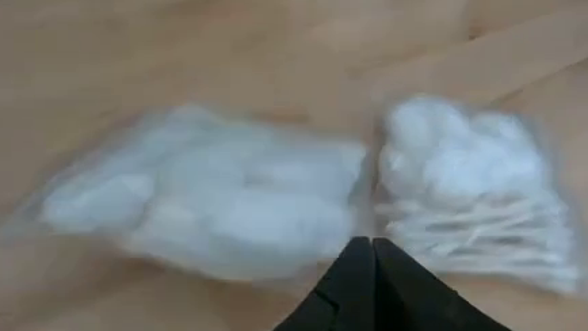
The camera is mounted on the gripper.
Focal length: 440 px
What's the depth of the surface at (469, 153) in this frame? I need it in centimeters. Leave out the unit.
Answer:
17.1
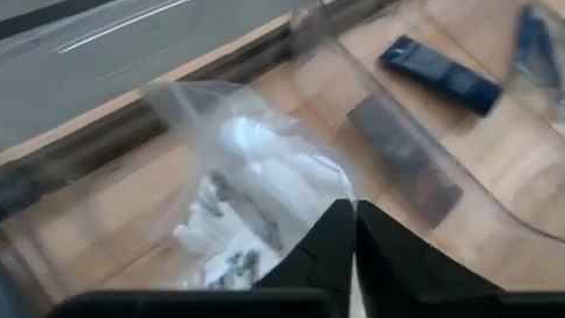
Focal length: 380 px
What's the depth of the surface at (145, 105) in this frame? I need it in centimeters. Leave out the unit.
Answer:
25.2
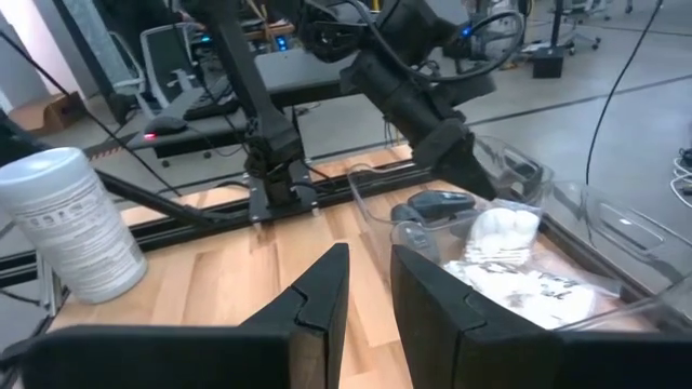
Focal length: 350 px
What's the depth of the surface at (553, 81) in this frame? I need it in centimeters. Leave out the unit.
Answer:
365.3
